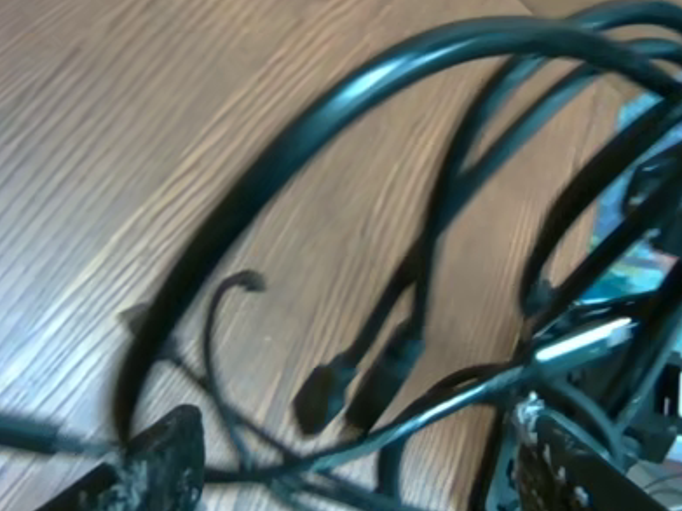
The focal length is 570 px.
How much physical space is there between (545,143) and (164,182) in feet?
1.560

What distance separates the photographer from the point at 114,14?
0.494m

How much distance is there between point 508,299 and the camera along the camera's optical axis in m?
0.593

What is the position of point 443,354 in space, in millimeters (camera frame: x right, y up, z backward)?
(97, -93, -534)

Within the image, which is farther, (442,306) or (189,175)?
(442,306)

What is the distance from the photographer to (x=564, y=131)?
0.733 metres

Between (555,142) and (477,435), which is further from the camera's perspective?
(555,142)

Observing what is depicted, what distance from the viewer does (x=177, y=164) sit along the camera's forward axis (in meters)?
0.476

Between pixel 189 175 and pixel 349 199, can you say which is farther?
pixel 349 199

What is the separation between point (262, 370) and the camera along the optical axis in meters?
0.454

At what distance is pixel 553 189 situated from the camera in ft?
2.255

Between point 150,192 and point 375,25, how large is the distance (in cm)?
33.7

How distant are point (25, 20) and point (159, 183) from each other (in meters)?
0.169

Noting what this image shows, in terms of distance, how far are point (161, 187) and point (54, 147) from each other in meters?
0.081

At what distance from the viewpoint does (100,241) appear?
1.412 ft

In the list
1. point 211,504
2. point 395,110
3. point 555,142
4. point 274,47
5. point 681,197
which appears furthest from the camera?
point 555,142

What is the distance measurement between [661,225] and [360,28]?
0.560m

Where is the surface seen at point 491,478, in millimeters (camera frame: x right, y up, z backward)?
(129, -192, -486)

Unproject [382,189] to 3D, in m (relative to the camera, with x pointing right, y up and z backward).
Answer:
(0.042, 0.067, -0.565)

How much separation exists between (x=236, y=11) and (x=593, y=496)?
573 millimetres

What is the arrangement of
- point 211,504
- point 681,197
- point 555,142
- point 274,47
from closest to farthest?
point 681,197, point 211,504, point 274,47, point 555,142

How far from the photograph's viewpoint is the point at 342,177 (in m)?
0.548

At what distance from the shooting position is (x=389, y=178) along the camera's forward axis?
0.574 meters
